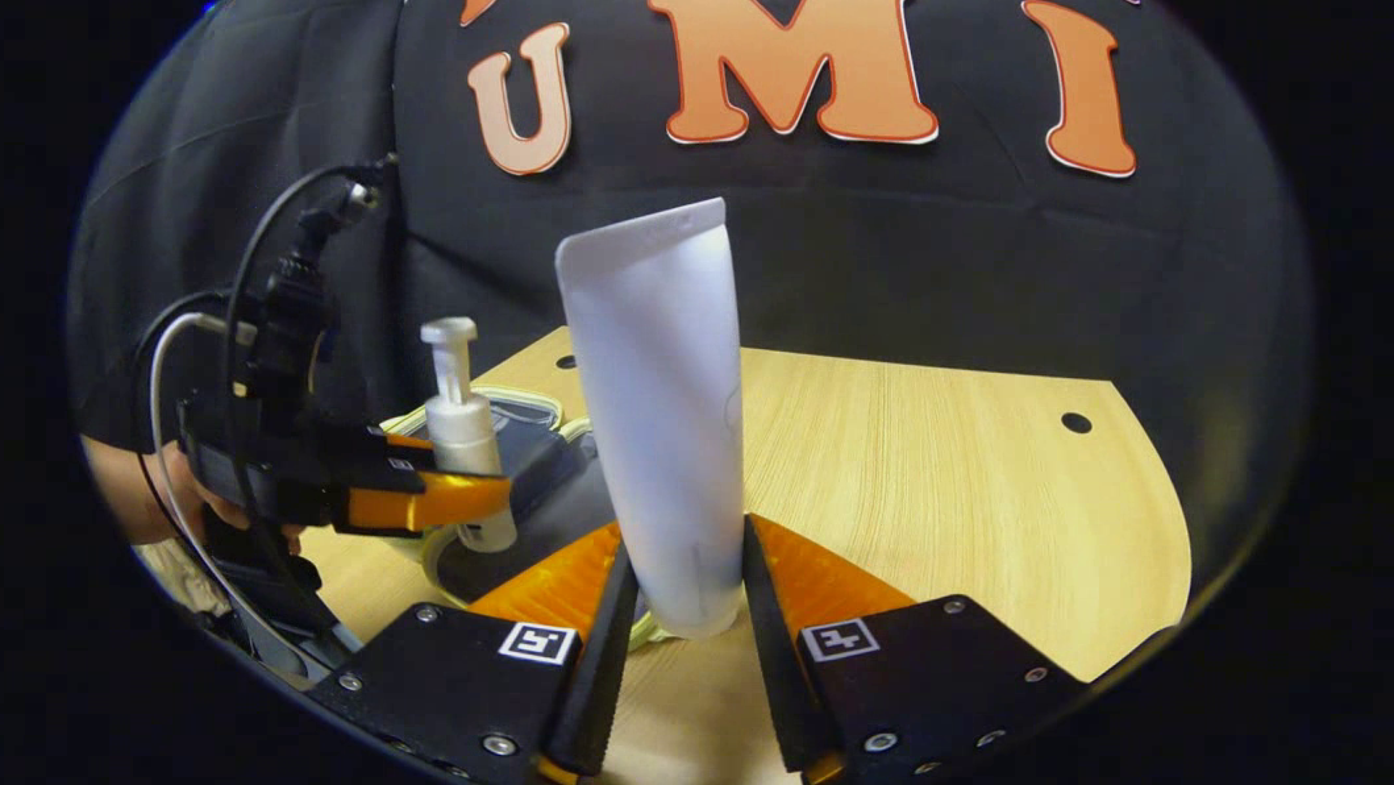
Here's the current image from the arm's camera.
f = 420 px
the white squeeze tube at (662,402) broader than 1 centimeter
Yes.
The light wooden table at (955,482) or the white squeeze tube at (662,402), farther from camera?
The light wooden table.
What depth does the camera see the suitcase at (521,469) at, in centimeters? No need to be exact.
I'd say 40 centimeters.
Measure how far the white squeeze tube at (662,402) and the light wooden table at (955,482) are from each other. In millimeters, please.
About 450 millimeters apart.
